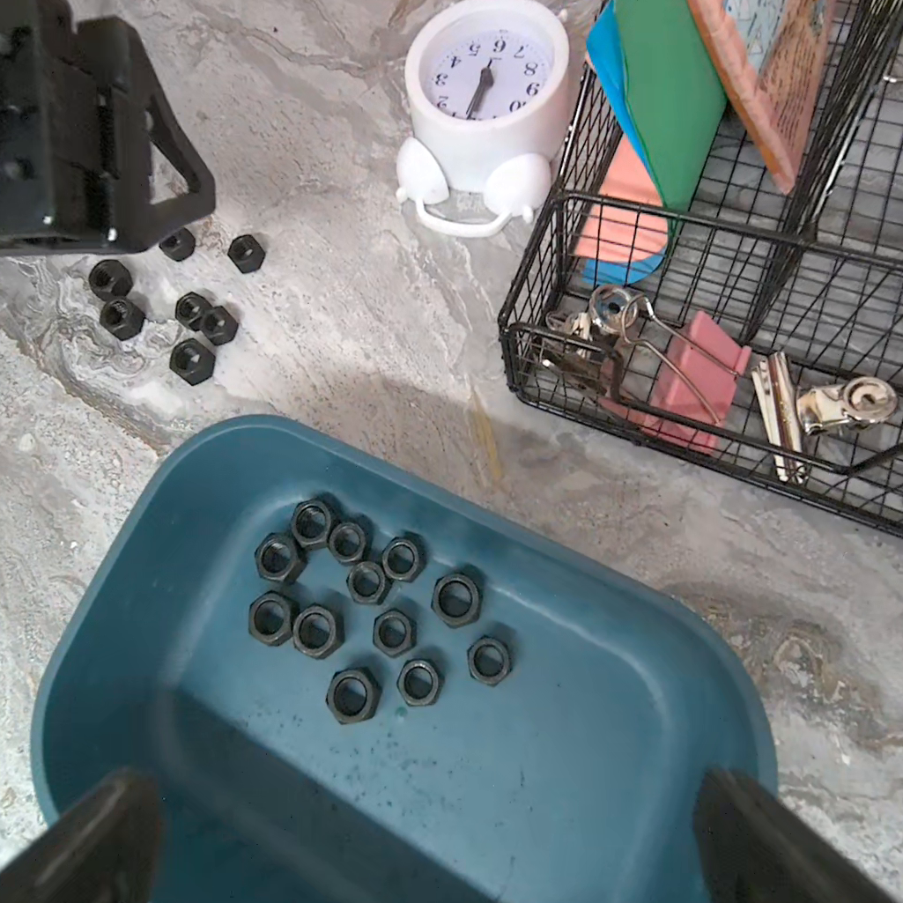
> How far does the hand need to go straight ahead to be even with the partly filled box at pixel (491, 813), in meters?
0.096 meters
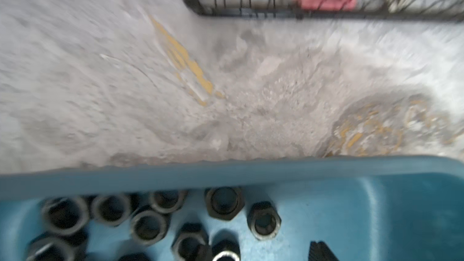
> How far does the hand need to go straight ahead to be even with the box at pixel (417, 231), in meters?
0.013 meters
